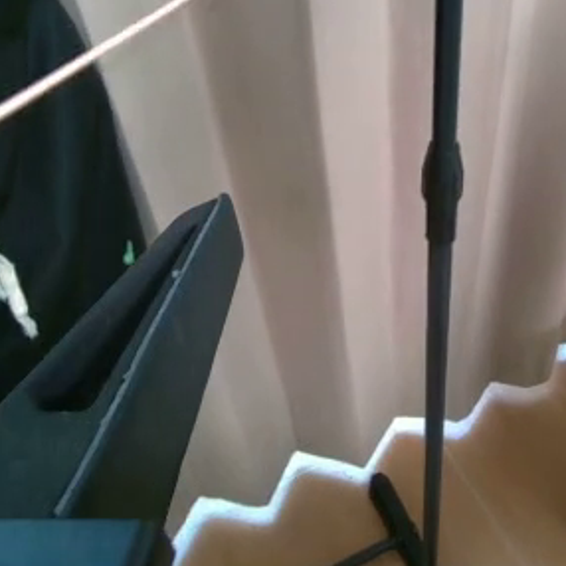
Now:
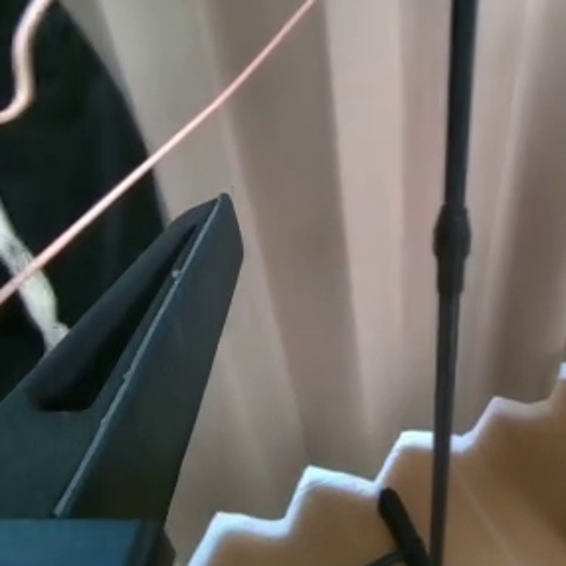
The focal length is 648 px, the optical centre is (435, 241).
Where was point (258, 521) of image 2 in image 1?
[242, 507]
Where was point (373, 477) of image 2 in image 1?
[363, 464]
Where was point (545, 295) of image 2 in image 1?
[539, 269]
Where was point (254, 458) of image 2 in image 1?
[237, 442]
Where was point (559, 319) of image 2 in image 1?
[554, 299]
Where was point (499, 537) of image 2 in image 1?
[497, 523]
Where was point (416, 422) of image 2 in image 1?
[409, 408]
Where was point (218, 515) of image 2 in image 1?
[200, 500]
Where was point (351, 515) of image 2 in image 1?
[340, 503]
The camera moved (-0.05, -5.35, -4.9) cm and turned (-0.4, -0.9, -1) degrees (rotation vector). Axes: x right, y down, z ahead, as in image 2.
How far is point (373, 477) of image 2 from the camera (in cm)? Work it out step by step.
Match in image 1: (363, 464)
Lens distortion: small
With the camera's turn undone = (363, 464) rotated by (0.4, 0.9, 1) degrees = (370, 457)
Parallax in y = 457 - 477 = -20 px
Pixels from centre = 457 - 241 = 216 px
Depth = (focal length * move down - pixels from centre * move ahead) / parallax = (648 * (-5.35) - 216 * (-4.9)) / (-20) = (-3466.8 - (-1058.4)) / (-20) = -2408.4 / (-20) = 120.4 cm
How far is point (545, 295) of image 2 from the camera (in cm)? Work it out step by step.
Match in image 1: (539, 269)
Lens distortion: small
With the camera's turn undone = (539, 269) rotated by (0.4, 0.9, 1) degrees = (549, 266)
Parallax in y = 266 - 295 = -29 px
Pixels from centre = 266 - 241 = 25 px
Depth = (focal length * move down - pixels from centre * move ahead) / parallax = (648 * (-5.35) - 25 * (-4.9)) / (-29) = (-3466.8 - (-122.5)) / (-29) = -3344.3 / (-29) = 115.3 cm
